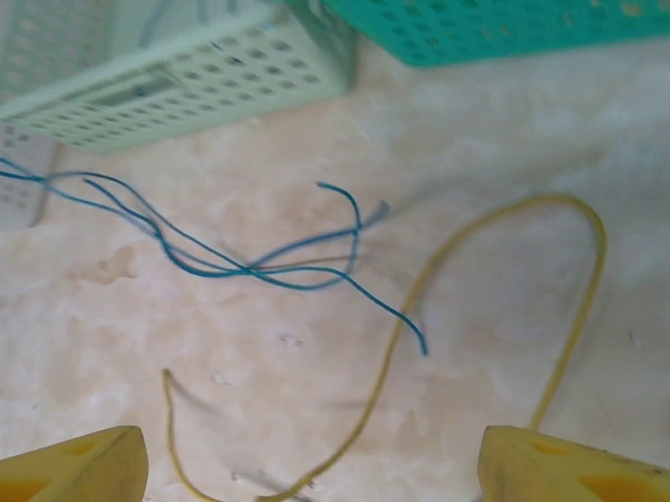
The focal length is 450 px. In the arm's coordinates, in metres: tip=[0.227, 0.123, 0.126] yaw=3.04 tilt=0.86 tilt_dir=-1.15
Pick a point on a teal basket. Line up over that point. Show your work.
Teal basket: at (426, 33)
Spot straight below the gripper: (448, 422)
Error right in the picture ≈ 0.014 m, ignoring height (the point only appears left of the landing spot because of the viewpoint)
Error up in the picture ≈ 0.164 m
Picture right, in the arm's axes = (cos(yaw), sin(yaw)) = (cos(3.04), sin(3.04)) = (-0.995, 0.101)
Picture up, in the arm's axes = (-sin(yaw), cos(yaw)) = (-0.101, -0.995)
Move = error right × picture right + error up × picture up = 0.014 × (-0.995, 0.101) + 0.164 × (-0.101, -0.995) = (-0.030, -0.162) m
Target = tip + move = (0.227, 0.123) + (-0.030, -0.162) = (0.197, -0.039) m
Distance to move = √((-0.030)² + (-0.162)²) = 0.165 m
Lined up to begin with (within 0.02 m)? 0.165 ≥ 0.02, so no
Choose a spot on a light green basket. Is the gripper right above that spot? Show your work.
Light green basket: at (75, 79)
Spot straight below the gripper: (448, 422)
Error right in the picture ≈ -0.168 m
Error up in the picture ≈ 0.183 m
Picture right, in the arm's axes = (cos(yaw), sin(yaw)) = (cos(3.04), sin(3.04)) = (-0.995, 0.101)
Picture up, in the arm's axes = (-sin(yaw), cos(yaw)) = (-0.101, -0.995)
Move = error right × picture right + error up × picture up = -0.168 × (-0.995, 0.101) + 0.183 × (-0.101, -0.995) = (0.149, -0.199) m
Target = tip + move = (0.227, 0.123) + (0.149, -0.199) = (0.376, -0.076) m
Distance to move = √(0.149² + (-0.199)²) = 0.249 m
Lined up (within 0.02 m)? 0.249 ≥ 0.02, so no
